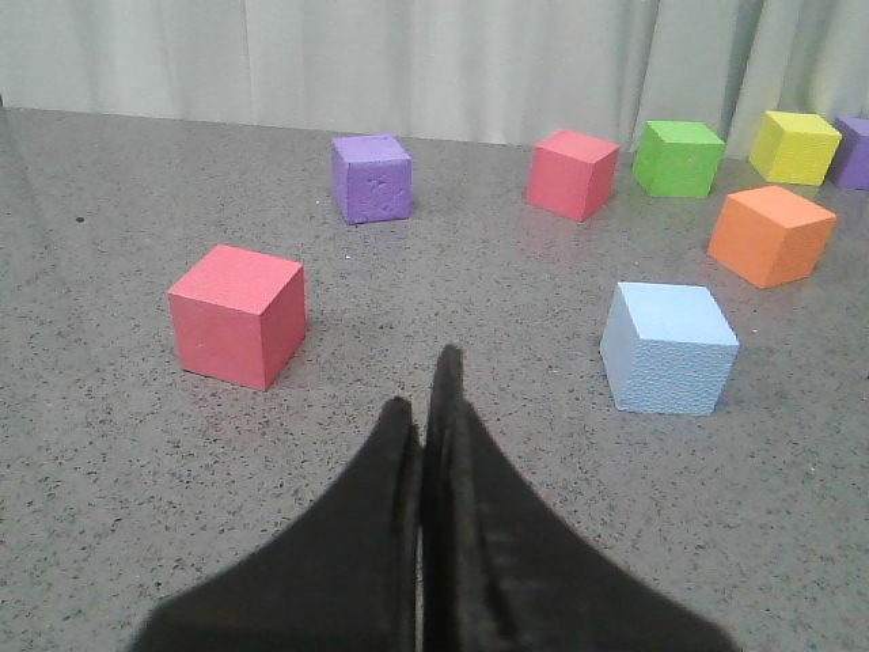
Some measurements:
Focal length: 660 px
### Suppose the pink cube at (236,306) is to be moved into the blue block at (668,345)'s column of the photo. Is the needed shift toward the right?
Yes

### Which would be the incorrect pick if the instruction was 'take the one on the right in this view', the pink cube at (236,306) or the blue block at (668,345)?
The pink cube

